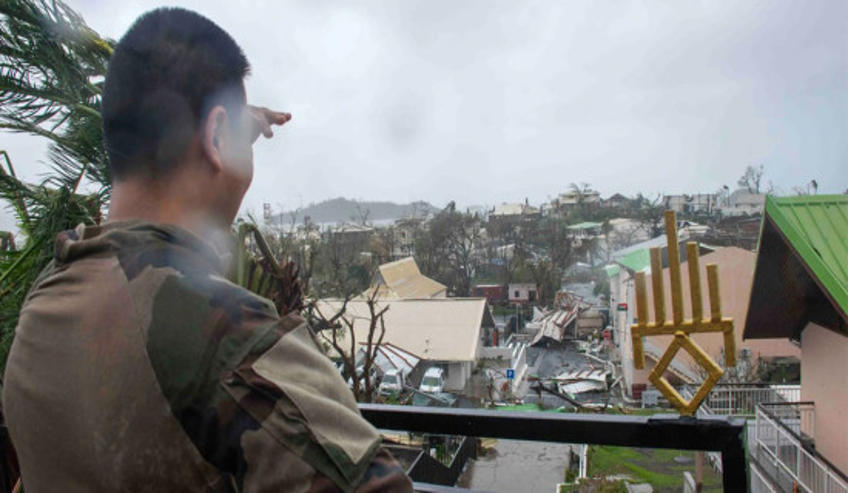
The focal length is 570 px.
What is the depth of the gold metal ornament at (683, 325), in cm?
75.1
